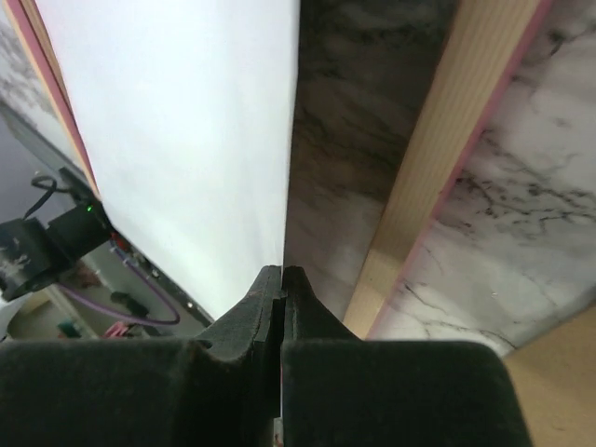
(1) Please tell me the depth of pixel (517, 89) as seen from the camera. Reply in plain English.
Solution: About 101 mm.
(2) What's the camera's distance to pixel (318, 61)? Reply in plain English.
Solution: It's 138 mm away.
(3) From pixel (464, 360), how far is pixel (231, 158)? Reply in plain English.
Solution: They're about 182 mm apart.
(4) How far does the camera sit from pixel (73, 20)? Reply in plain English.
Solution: Around 235 mm.
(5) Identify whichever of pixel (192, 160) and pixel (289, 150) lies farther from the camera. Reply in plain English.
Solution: I think pixel (192, 160).
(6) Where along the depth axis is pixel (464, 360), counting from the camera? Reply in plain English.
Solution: I'd estimate 32 mm.
